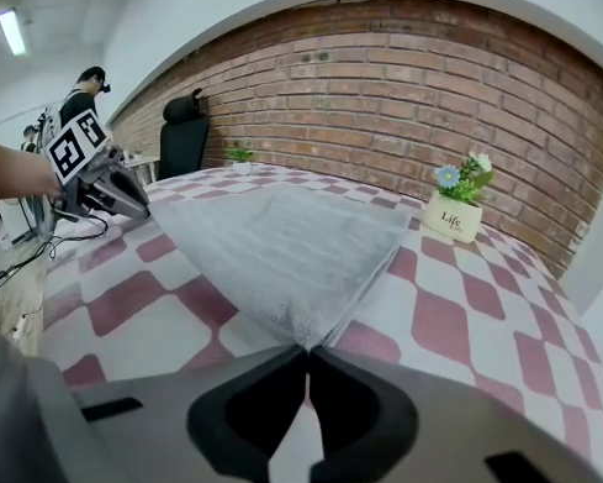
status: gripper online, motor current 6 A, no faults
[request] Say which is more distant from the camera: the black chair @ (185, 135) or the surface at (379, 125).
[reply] It's the black chair @ (185, 135).
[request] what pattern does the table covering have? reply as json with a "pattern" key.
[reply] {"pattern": "checkered"}
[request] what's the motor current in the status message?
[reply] 6 A
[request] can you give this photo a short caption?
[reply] two grippers handling a pale cloth
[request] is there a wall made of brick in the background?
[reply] yes, there's a brick wall behind the table.
